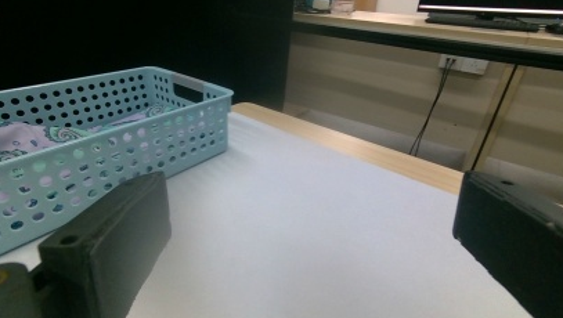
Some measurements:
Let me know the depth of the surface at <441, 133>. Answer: 1336 mm
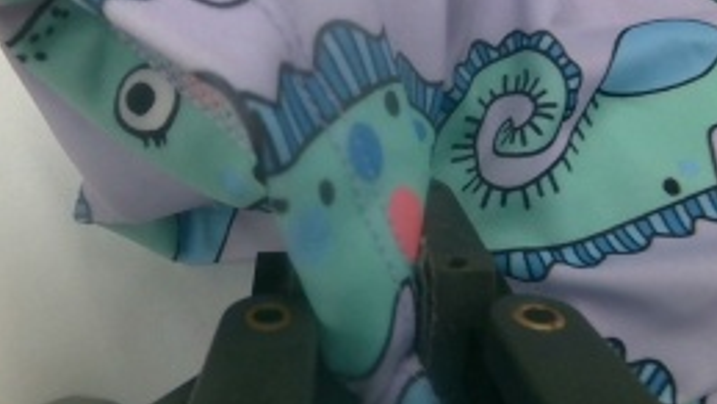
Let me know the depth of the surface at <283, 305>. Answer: 77 mm
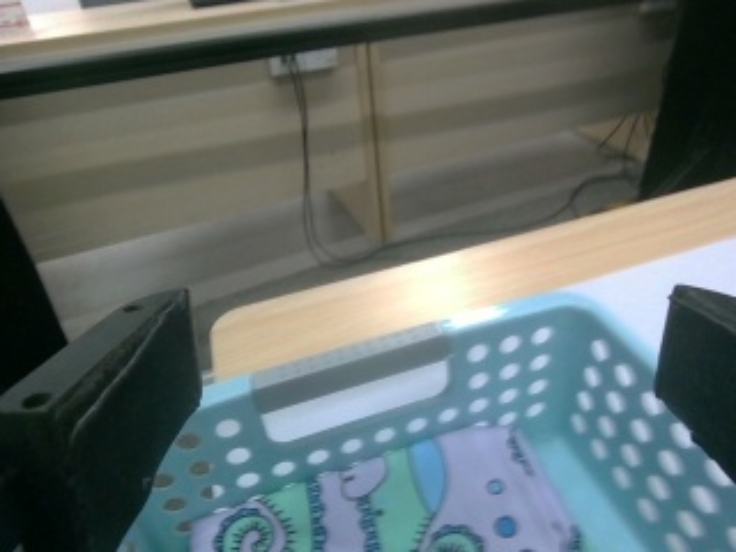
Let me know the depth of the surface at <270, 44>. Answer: 845 mm
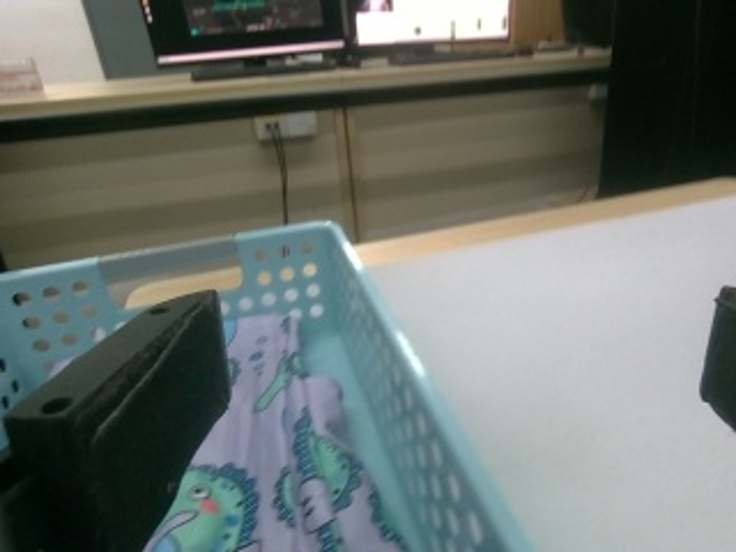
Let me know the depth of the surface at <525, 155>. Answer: 1716 mm
